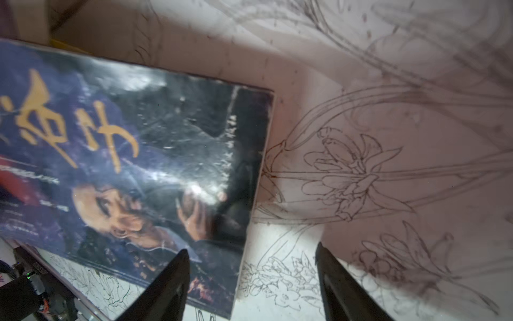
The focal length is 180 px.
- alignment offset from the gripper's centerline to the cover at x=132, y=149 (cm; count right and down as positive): [-6.2, -4.7]
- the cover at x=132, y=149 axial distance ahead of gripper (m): 0.027
